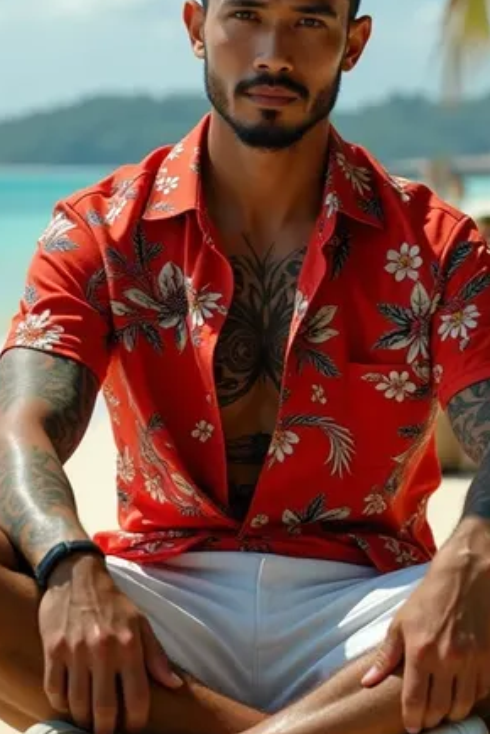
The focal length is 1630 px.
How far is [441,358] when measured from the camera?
11.3ft

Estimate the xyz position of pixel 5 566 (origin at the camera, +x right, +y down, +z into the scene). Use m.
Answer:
(-0.46, 0.38, 3.17)

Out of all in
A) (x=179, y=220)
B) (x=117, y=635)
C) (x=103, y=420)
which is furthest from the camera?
(x=103, y=420)

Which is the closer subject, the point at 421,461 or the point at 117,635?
the point at 117,635

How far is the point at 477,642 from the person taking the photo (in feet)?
9.92

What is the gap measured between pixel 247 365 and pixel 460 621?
80 cm

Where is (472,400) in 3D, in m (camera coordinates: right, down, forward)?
(0.47, 0.07, 3.37)

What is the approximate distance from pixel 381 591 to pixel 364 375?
45 cm

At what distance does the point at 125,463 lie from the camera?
3638 mm

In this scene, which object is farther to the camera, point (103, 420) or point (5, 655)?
point (103, 420)

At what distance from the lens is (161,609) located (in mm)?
3402

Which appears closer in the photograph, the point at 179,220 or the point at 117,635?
the point at 117,635

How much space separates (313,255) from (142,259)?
37 centimetres

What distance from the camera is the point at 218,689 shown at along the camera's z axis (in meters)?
3.43

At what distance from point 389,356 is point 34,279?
77cm

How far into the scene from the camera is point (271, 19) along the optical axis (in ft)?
11.5

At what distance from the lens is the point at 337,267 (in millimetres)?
3514

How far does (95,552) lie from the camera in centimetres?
310

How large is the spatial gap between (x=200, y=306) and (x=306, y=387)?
29 centimetres

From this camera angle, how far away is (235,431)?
11.5ft

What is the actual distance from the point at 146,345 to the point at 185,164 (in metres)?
0.45

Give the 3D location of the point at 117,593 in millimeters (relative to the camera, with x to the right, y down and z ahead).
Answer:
(-237, 420, 3068)

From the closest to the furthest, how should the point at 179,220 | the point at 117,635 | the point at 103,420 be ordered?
the point at 117,635
the point at 179,220
the point at 103,420
